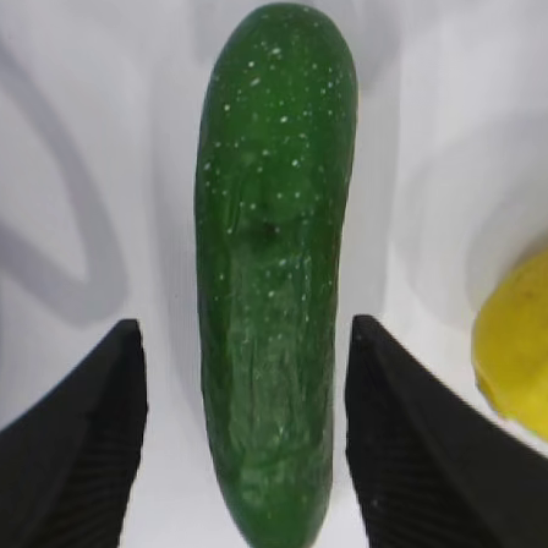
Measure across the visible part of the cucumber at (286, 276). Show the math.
Actual size ≈ 4.3 cm
Edge pixels: (197, 270), (337, 280)
Apparent size = √((337 − 197)² + (280 − 270)²) = 140 px
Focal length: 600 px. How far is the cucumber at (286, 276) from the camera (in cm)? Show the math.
Distance = focal length × actual size ÷ apparent size = 600 × 4.3 ÷ 140 = 18.4 cm
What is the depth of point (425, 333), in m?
0.21
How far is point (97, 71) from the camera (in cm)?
21.7
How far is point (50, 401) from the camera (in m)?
0.09
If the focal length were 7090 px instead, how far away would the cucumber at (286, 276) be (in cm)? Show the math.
Distance = focal length × actual size ÷ apparent size = 7090 × 4.3 ÷ 140 = 217.8 cm
